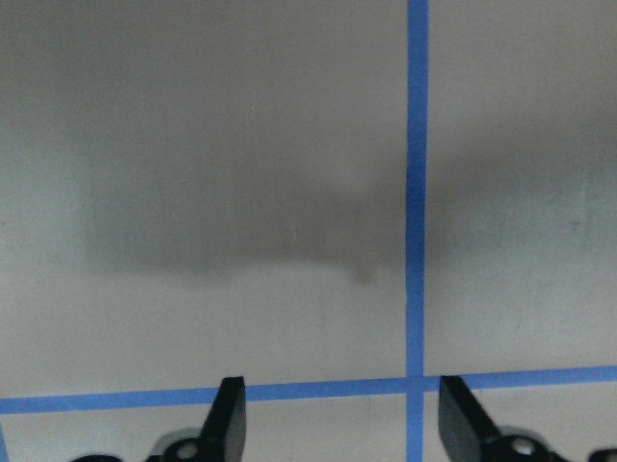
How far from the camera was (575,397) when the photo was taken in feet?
0.85

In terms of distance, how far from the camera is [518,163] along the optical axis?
227 mm

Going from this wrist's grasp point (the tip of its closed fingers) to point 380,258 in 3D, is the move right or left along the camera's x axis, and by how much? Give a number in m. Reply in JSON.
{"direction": "right", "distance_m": 0.024}

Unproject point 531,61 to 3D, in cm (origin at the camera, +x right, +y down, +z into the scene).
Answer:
(10.6, -8.2, 21.5)

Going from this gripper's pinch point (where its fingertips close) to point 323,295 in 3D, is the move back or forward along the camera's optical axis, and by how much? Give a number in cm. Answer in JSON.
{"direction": "forward", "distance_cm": 7.9}

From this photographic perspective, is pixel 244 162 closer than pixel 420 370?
Yes

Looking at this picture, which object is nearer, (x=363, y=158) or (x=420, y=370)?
(x=363, y=158)

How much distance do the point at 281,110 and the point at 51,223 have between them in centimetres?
13.0

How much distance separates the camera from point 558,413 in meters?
0.26

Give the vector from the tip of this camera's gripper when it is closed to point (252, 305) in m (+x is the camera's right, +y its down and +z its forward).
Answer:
(-0.044, -0.018, 0.079)

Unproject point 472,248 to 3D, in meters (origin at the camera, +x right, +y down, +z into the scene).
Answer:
(0.085, 0.010, 0.236)

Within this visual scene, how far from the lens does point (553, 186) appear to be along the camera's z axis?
230 millimetres

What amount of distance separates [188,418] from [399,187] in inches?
6.89

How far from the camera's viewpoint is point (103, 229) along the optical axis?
0.749 feet

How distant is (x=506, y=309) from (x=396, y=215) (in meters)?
0.08

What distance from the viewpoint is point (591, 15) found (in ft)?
0.69

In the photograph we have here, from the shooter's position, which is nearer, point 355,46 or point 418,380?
point 355,46

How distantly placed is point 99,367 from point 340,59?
0.21m

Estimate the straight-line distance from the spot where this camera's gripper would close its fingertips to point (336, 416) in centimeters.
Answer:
10.7

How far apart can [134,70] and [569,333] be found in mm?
267

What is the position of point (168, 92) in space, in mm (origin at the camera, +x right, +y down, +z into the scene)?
(-69, -66, 214)

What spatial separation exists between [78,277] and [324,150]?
14.4 centimetres

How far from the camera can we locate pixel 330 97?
0.22 m

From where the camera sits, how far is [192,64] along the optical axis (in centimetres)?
21.1

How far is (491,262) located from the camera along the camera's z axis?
0.781ft
